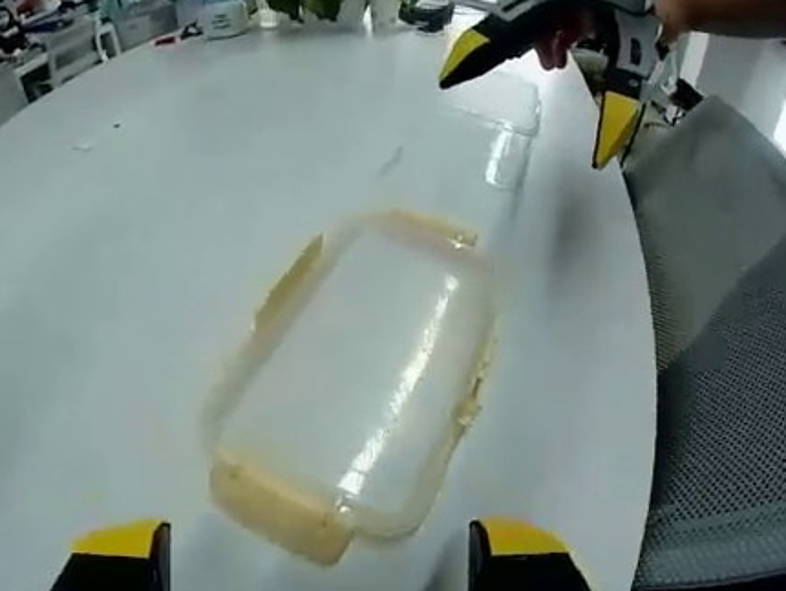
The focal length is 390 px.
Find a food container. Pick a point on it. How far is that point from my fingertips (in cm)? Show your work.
Where the fingertips would meet: at (329, 495), depth ≈ 12.4 cm
Food container: at (339, 414), depth ≈ 16.9 cm
Forward = object depth - fingertip depth = 16.9 - 12.4 = 4.5 cm
Right of the fingertips ≈ 0.4 cm
Down from the fingertips ≈ -2.0 cm
Straight-line distance = √(forward² + right² + down²) = √(4.5² + 0.4² + (-2.0)²) = 4.9 cm
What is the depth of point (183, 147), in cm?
31.7
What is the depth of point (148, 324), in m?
0.199
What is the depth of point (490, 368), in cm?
18.1
